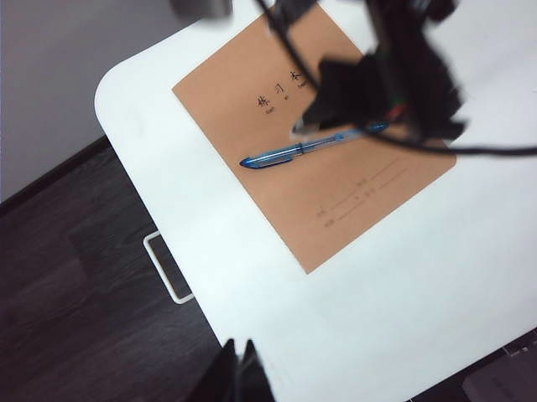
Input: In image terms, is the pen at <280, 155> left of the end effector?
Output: No
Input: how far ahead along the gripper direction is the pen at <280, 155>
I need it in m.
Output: 0.298 metres
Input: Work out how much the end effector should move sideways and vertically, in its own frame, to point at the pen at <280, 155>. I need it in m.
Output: Right by 0.011 metres and down by 0.067 metres
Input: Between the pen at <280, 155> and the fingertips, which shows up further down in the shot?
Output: The fingertips
